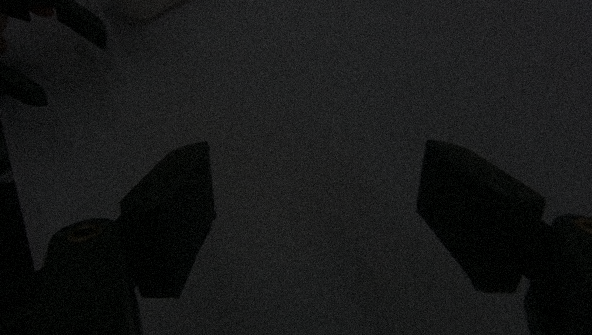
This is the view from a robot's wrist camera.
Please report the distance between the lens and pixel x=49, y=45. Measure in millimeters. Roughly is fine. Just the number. 318
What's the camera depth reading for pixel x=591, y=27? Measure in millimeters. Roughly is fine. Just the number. 217
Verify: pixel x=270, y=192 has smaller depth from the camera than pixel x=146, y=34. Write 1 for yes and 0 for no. 1
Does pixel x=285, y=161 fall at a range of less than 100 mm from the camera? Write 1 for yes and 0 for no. 0
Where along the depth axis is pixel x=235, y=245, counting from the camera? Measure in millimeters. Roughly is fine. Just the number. 179
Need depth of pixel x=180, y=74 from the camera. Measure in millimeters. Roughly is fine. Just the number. 260
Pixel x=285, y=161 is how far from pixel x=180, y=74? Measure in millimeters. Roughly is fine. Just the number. 127
